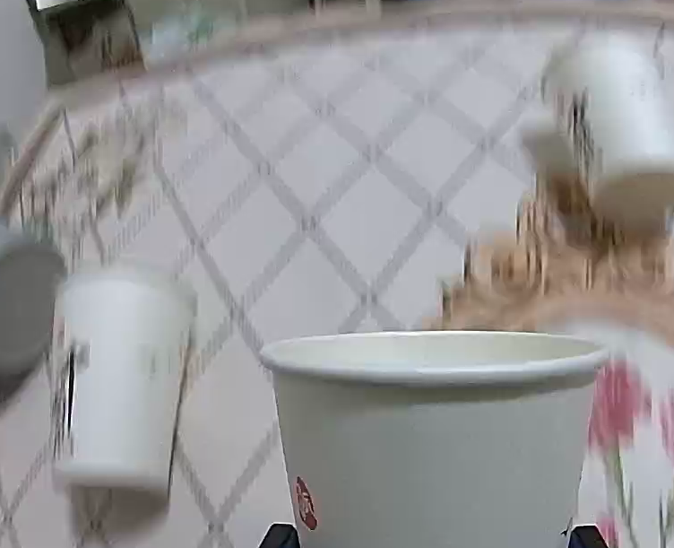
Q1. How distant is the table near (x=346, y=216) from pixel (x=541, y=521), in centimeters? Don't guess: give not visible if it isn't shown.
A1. 24 cm

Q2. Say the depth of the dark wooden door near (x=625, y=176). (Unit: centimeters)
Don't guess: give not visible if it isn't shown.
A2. not visible

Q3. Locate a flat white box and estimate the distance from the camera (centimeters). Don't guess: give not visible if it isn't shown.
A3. not visible

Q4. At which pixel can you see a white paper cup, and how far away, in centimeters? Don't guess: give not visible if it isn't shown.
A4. (x=431, y=503), 8 cm

